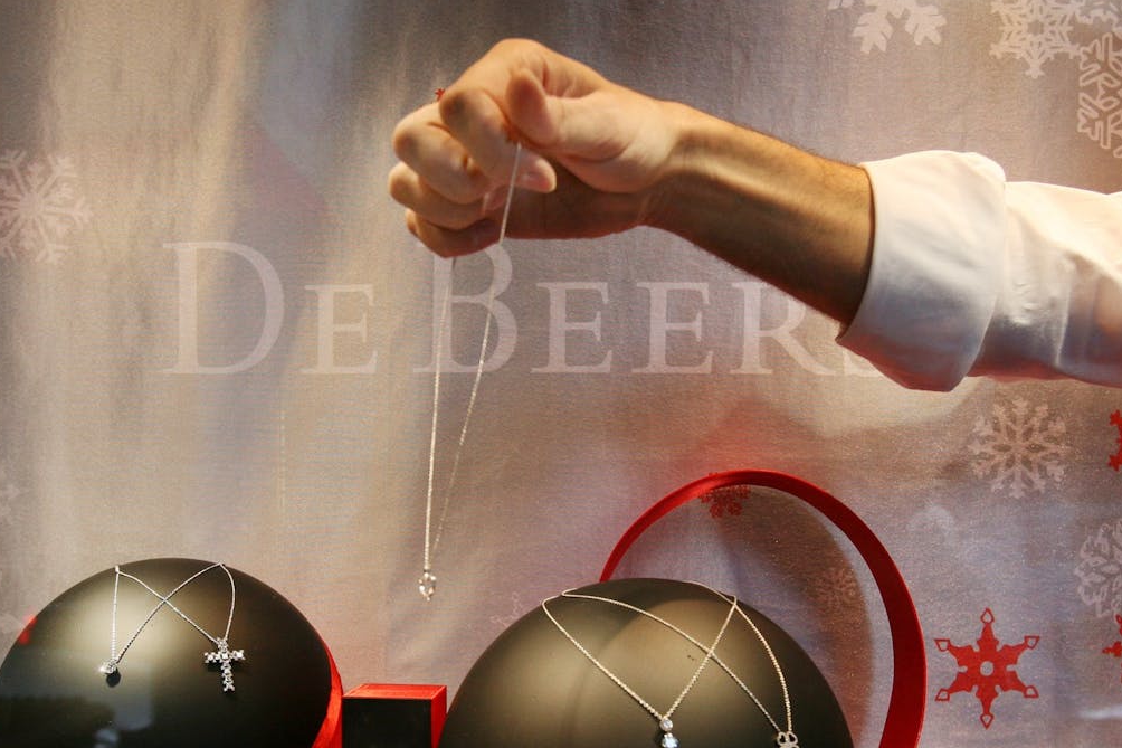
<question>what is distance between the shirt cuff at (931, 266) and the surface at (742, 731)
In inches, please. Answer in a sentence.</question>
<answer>The 3D distance between the shirt cuff at (931, 266) and the surface at (742, 731) comes to 9.5 inches.</answer>
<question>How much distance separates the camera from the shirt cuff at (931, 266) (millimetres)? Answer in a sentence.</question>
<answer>The camera is separated from the shirt cuff at (931, 266) by 715 millimetres.</answer>
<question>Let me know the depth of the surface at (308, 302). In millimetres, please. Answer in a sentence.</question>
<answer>In this image, the depth of the surface at (308, 302) is roughly 916 millimetres.</answer>
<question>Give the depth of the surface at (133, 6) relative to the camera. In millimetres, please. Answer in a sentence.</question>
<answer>From the viewpoint of this photo, the surface at (133, 6) is 908 millimetres away.</answer>
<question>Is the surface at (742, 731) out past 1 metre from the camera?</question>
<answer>No</answer>
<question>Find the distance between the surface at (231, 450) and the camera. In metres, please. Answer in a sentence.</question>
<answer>The surface at (231, 450) lies at roughly 0.929 metres from the camera.</answer>
